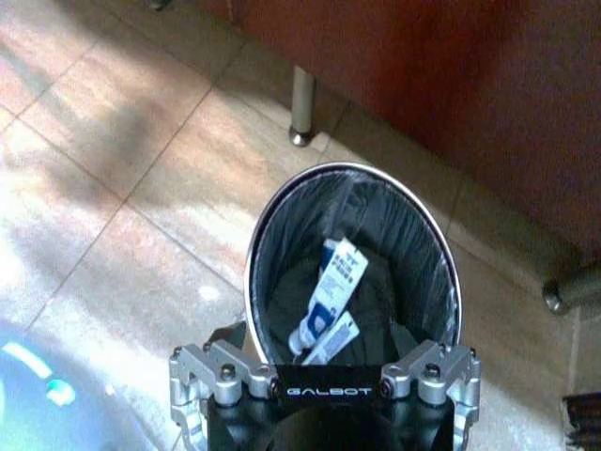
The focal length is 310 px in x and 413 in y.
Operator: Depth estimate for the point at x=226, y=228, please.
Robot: 62.6 centimeters from the camera.
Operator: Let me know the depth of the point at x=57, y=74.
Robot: 72.5 centimeters from the camera.
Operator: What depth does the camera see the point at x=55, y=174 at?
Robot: Approximately 62.7 centimeters.
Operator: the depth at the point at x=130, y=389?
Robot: That's 50.1 centimeters.
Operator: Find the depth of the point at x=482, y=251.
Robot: Somewhere near 66.6 centimeters.
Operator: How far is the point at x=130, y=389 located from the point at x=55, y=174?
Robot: My estimate is 38.6 centimeters.
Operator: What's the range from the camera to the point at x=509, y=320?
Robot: It's roughly 61.5 centimeters from the lens.
